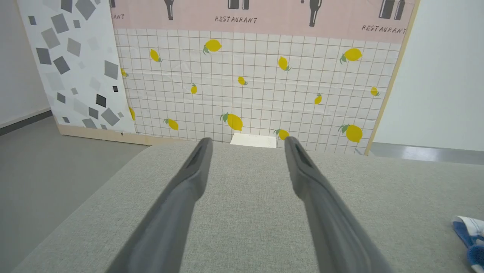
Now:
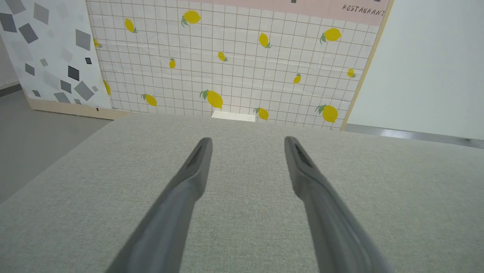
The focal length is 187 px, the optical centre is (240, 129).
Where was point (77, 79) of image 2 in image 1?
[104, 105]
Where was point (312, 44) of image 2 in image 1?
[332, 64]
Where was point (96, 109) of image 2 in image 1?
[121, 134]
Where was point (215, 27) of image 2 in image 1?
[235, 53]
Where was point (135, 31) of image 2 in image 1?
[160, 60]
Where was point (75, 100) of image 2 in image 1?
[101, 125]
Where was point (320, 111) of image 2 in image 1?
[343, 131]
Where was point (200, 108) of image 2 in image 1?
[221, 131]
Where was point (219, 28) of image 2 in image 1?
[239, 54]
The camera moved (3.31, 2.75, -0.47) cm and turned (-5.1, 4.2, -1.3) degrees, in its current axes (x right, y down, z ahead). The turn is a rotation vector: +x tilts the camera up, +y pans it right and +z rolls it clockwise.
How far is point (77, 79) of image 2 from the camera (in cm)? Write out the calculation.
Same point in image 1: (104, 105)
Lens distortion: small
Corrected for the turn = (104, 105) rotated by (5.1, -4.2, 1.3) degrees = (80, 82)
Disparity in x = 80 - 77 = 3 px, too small to triangulate
Depth ≈ 96.1 cm
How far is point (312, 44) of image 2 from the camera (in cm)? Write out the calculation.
Same point in image 1: (332, 64)
Lens distortion: small
Corrected for the turn = (332, 64) rotated by (5.1, -4.2, 1.3) degrees = (320, 49)
Disparity in x = 320 - 312 = 8 px, too small to triangulate
Depth ≈ 79.3 cm
